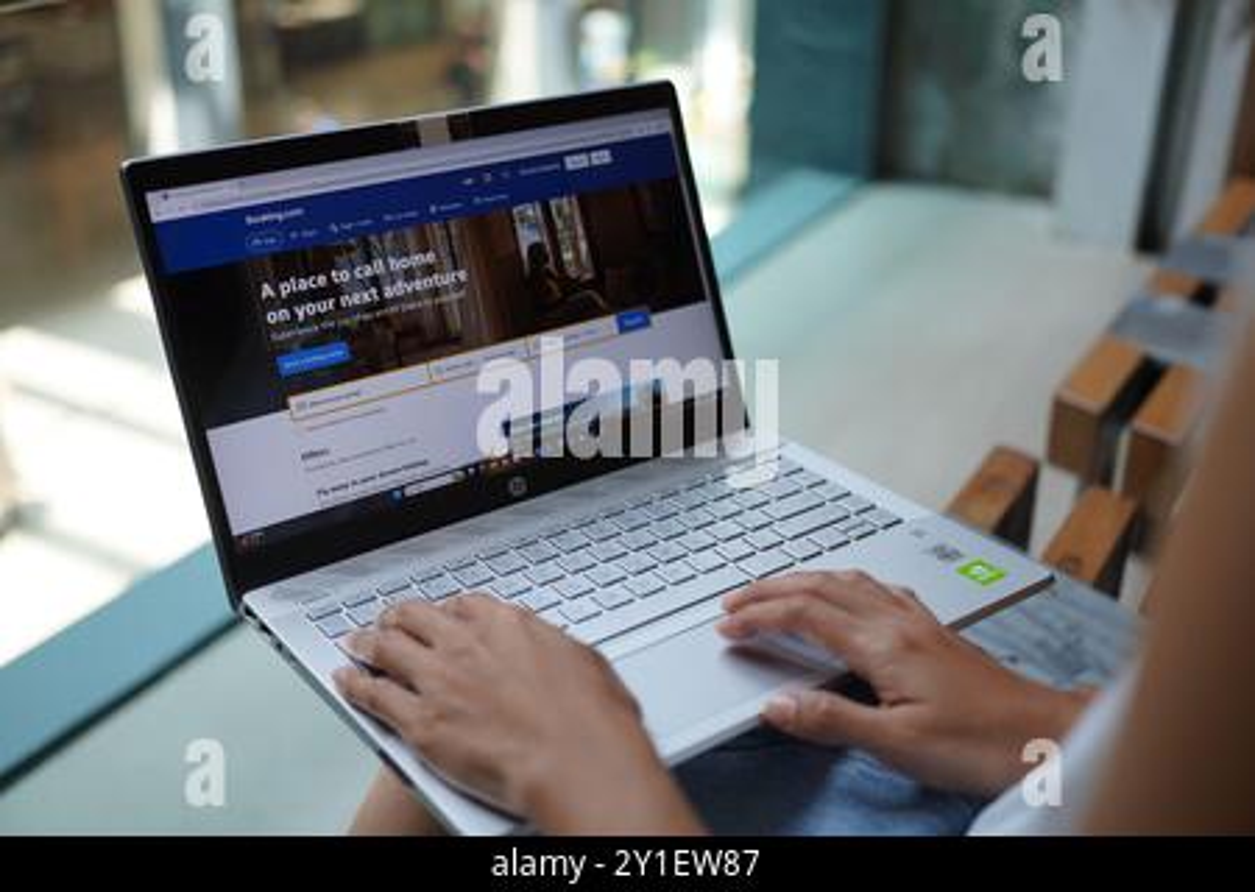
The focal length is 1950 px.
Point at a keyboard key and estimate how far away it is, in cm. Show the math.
Position in the image: (659, 606)
Opposite edges: (575, 636), (743, 575)
Size in pixels = √((743 - 575)² + (636 - 575)²) = 179 px
True size ≈ 7.2 cm
Depth = focal length · true size / size in pixels = 1950 · 7.2 / 179 = 78.4 cm
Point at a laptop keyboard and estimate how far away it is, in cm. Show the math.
Position in the image: (642, 556)
Opposite edges: (313, 623), (888, 511)
Size in pixels = √((888 - 313)² + (623 - 511)²) = 586 px
True size ≈ 24.9 cm
Depth = focal length · true size / size in pixels = 1950 · 24.9 / 586 = 82.9 cm
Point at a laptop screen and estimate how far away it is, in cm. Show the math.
Position in the image: (419, 310)
Opposite edges: (185, 394), (693, 210)
Size in pixels = √((693 - 185)² + (394 - 210)²) = 540 px
True size ≈ 22.8 cm
Depth = focal length · true size / size in pixels = 1950 · 22.8 / 540 = 82.3 cm
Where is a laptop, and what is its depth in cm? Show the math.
Position in the image: (467, 469)
Opposite edges: (124, 185), (969, 620)
Size in pixels = √((969 - 124)² + (620 - 185)²) = 950 px
True size ≈ 40.2 cm
Depth = focal length · true size / size in pixels = 1950 · 40.2 / 950 = 82.5 cm
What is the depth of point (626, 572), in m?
0.815
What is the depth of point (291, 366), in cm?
80.0
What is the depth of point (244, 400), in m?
0.790
